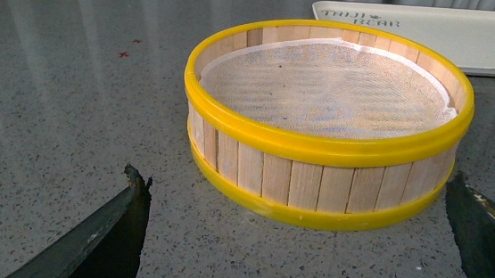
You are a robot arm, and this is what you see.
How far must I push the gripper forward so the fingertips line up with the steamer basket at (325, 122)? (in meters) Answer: 0.162 m
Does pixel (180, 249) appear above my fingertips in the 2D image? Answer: no
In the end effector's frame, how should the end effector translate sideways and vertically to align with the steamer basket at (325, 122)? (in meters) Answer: right 0.041 m / down 0.073 m
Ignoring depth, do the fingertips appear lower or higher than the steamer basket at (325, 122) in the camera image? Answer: lower
